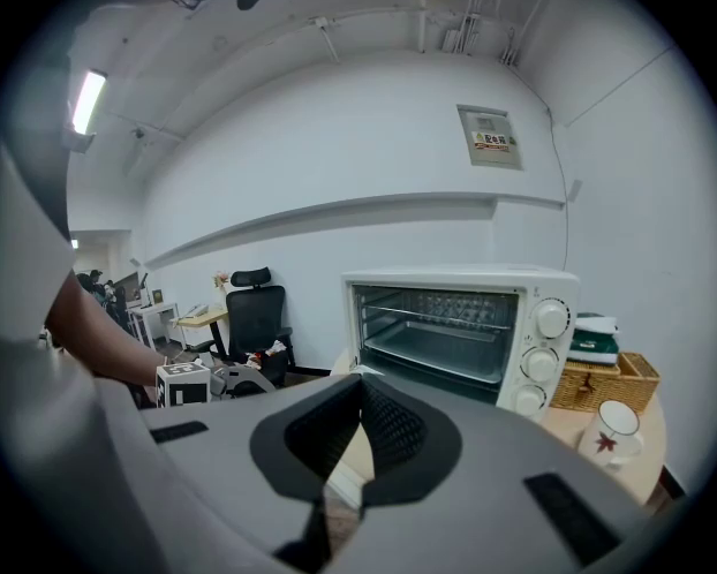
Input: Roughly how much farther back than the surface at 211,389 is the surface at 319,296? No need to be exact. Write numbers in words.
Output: one thousand two hundred thirty-four millimetres
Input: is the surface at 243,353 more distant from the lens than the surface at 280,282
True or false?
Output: false
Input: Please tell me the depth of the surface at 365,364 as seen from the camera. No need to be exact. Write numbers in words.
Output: four hundred eighteen millimetres
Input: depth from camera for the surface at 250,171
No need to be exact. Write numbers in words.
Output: one thousand two hundred three millimetres
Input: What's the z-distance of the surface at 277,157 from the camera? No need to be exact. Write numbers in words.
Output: one thousand one hundred thirty-nine millimetres
